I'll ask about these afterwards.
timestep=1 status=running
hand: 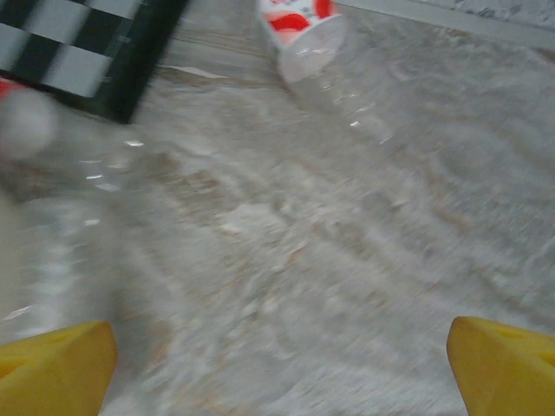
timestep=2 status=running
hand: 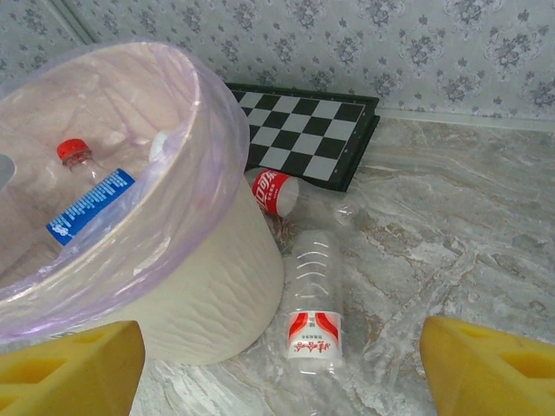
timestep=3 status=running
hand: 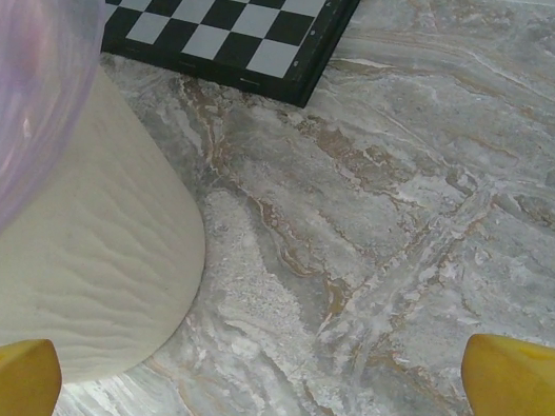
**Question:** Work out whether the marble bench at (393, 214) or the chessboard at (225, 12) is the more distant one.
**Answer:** the chessboard

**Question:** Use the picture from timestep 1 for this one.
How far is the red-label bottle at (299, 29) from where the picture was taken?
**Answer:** 257 mm

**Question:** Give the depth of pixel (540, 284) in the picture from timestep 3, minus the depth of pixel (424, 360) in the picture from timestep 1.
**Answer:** 60 mm

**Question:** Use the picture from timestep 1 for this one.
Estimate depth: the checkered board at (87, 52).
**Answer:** 284 mm

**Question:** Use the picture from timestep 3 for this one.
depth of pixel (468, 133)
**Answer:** 379 mm

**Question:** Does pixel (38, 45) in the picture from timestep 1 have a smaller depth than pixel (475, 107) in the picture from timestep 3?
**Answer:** yes

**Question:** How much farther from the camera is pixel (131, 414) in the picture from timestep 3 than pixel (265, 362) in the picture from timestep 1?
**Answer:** 72 mm

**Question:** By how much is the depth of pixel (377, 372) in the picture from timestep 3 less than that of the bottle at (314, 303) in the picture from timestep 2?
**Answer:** 57 mm

